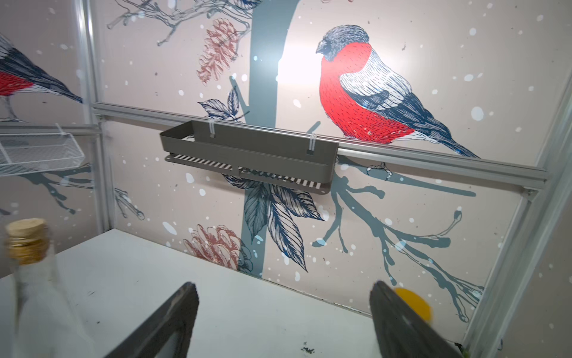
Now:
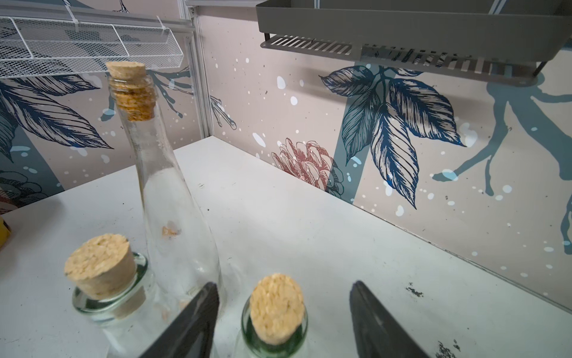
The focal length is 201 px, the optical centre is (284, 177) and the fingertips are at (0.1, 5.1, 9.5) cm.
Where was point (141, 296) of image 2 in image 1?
out of view
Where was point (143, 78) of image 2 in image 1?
[40, 232]
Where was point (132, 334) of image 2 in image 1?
out of view
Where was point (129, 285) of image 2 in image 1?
out of view
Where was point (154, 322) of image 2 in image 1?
out of view
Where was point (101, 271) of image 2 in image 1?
out of view
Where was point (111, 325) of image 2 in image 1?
out of view
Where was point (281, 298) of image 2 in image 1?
out of view
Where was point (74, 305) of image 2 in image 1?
out of view
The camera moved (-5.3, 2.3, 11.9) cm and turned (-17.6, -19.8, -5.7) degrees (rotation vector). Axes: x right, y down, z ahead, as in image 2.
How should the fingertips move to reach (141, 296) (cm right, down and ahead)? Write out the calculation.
In image 1: out of view, so can't triangulate
Depth ≈ 10.2 cm
Right of the camera ≈ -7.3 cm
Down from the camera ≈ 5.7 cm
Offset = (right, down, depth) − fingertips = (-7.3, 5.7, 10.2) − (0.1, 5.1, 9.5) = (-7.4, 0.6, 0.7) cm
Is that point where the fingertips would close? no
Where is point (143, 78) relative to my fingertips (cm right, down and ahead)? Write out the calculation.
In image 1: (40, 232)
Lens distortion: small, but non-square pixels can throw off triangulation
Depth ≈ 14.3 cm
Right of the camera ≈ -10.1 cm
Down from the camera ≈ -6.6 cm
Offset = (right, down, depth) − fingertips = (-10.1, -6.6, 14.3) − (0.1, 5.1, 9.5) = (-10.2, -11.7, 4.8) cm
Is that point where the fingertips would close? no
